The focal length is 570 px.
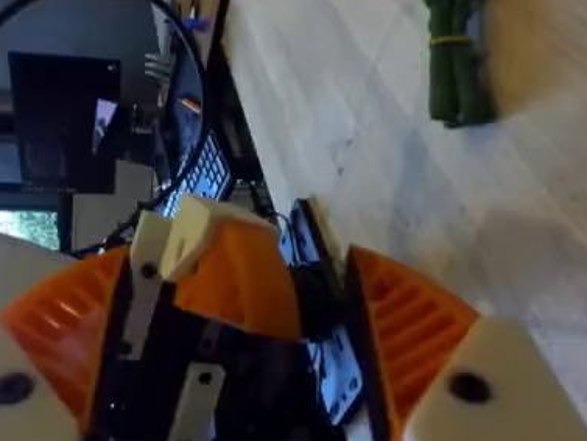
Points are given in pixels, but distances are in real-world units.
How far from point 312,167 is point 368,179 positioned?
10.8 cm

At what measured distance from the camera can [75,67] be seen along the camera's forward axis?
1.867 metres

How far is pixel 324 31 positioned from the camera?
0.516 m

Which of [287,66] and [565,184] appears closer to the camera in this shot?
[565,184]

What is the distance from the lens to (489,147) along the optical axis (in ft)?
1.025

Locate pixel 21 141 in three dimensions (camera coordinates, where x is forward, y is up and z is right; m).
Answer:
(2.150, 0.316, -1.075)

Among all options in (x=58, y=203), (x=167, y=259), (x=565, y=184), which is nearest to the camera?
(x=167, y=259)

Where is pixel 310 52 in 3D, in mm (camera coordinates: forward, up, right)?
(546, 158, 15)

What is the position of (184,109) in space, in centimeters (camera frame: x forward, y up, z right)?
(99.6, 19.6, -19.3)

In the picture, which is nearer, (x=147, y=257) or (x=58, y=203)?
(x=147, y=257)

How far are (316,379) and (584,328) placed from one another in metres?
0.268

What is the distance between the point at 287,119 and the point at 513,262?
1.149ft

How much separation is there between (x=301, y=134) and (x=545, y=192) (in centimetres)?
31.1

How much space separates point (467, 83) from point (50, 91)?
1.928m

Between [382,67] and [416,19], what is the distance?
0.046 meters

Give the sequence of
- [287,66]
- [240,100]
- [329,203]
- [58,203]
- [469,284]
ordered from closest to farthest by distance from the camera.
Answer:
[469,284], [329,203], [287,66], [240,100], [58,203]

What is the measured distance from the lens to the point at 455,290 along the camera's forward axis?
334 mm

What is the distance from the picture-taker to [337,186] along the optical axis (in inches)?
18.91

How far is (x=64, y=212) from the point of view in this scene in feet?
10.712

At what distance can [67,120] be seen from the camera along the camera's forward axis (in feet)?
6.772

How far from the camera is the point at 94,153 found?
222.5cm

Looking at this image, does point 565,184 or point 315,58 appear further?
point 315,58

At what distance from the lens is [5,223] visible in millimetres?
3316
